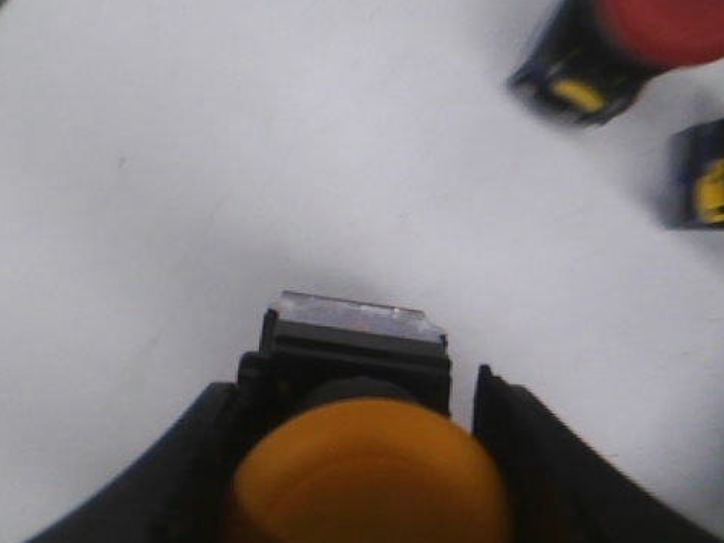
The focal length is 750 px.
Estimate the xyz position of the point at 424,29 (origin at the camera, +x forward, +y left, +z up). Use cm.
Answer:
(21.8, -1.8, 7.1)

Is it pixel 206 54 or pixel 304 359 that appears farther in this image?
pixel 206 54

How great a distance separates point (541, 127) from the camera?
0.221 m

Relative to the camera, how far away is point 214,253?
22.2 cm

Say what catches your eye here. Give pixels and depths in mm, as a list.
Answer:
- yellow mushroom-head push button (365,519): 93 mm
- white table (182,159): 220 mm
- red push button (647,5): 145 mm

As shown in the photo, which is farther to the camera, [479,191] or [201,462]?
[479,191]

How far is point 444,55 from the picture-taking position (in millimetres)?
219

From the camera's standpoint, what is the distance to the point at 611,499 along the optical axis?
86 millimetres

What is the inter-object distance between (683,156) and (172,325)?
0.517ft

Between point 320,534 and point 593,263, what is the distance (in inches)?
6.15

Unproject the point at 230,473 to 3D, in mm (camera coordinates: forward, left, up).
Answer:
(108, 19, -29)

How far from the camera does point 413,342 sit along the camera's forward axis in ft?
0.428

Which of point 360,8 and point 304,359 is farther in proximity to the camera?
point 360,8

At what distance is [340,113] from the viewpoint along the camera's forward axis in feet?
0.722

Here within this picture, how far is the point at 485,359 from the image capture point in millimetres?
227

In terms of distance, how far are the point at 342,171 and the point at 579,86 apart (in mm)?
72

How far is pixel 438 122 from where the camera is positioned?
22.1cm

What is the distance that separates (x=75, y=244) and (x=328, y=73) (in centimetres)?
9.0
